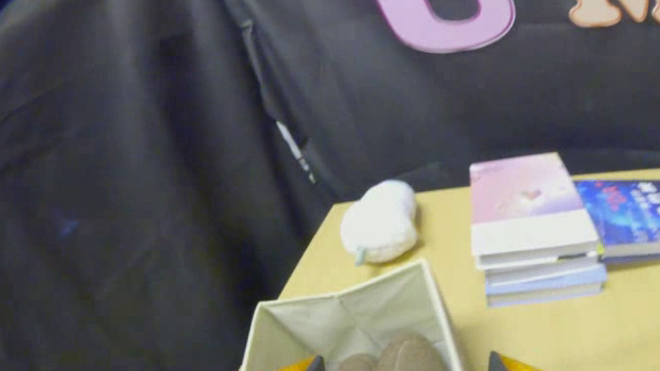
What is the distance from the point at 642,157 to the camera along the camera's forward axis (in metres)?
0.519

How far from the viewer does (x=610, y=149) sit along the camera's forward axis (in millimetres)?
562

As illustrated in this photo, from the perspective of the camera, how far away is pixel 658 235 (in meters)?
0.267

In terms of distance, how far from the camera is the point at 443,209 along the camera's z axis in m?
0.603

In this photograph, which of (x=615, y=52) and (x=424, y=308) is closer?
(x=424, y=308)

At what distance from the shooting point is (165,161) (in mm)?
619

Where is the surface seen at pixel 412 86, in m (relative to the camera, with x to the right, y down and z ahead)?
(0.175, -0.266, 0.727)

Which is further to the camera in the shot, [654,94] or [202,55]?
[202,55]

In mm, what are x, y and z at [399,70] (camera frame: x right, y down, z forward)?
(141, -307, 718)

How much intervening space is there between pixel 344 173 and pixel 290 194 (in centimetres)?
16.5

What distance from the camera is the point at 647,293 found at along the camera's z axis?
254 mm

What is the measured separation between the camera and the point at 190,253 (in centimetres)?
60.2

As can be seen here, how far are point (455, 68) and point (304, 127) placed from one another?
0.423 m

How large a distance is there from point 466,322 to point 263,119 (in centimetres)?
71.0

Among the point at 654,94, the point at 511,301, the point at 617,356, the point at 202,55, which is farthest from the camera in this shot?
the point at 202,55

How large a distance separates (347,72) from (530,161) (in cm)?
48.2

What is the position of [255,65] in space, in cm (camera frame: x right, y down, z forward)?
(-20.7, -35.9, 80.8)

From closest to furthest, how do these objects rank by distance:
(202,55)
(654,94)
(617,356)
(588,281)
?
(617,356)
(588,281)
(654,94)
(202,55)

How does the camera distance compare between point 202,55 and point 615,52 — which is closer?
point 615,52

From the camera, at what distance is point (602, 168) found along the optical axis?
58.4cm

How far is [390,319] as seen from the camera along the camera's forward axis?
317 millimetres

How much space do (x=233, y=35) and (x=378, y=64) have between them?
393 millimetres

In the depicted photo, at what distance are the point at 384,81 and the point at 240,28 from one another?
1.402ft
